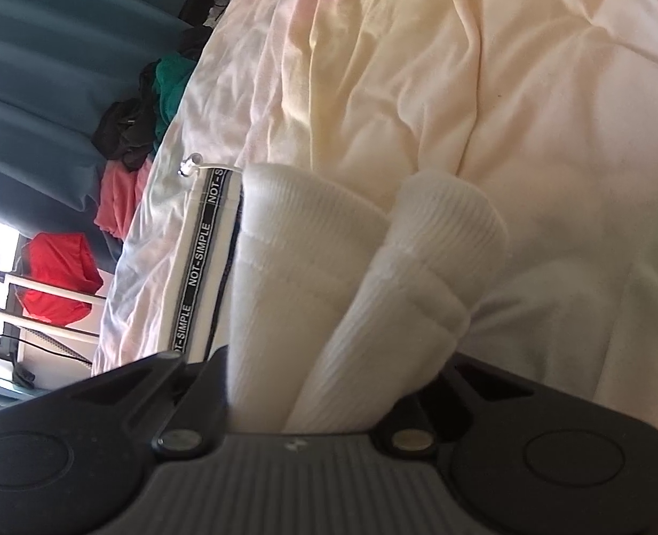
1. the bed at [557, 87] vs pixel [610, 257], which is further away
The bed at [557, 87] is further.
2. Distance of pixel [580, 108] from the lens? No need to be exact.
Roughly 12 cm from the viewpoint.
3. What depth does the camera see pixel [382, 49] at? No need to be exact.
About 22 cm.
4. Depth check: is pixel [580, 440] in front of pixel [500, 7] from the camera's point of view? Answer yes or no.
yes
